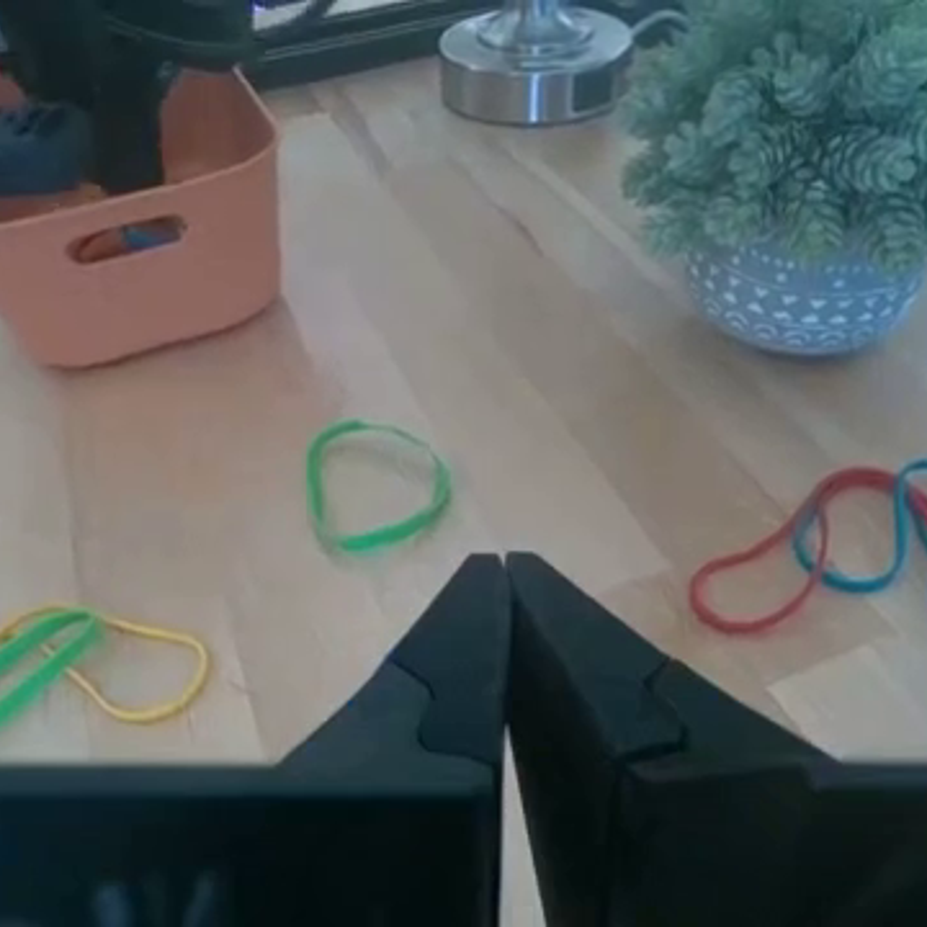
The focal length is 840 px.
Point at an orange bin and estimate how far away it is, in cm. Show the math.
Position in the image: (101, 299)
Opposite edges: (7, 319), (273, 162)
Span in pixels = sqrt((273 - 7)^2 + (319 - 162)^2) = 309 px
True span ≈ 12.3 cm
Depth = focal length * true span / span in pixels = 840 * 12.3 / 309 = 33.4 cm
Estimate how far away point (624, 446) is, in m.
0.319
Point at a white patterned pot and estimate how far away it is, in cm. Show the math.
Position in the image: (809, 310)
Opposite edges: (693, 291), (905, 315)
Span in pixels = sqrt((905 - 693)^2 + (315 - 291)^2) = 213 px
True span ≈ 7.9 cm
Depth = focal length * true span / span in pixels = 840 * 7.9 / 213 = 31.2 cm
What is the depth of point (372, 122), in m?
0.551
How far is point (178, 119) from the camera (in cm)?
46.5
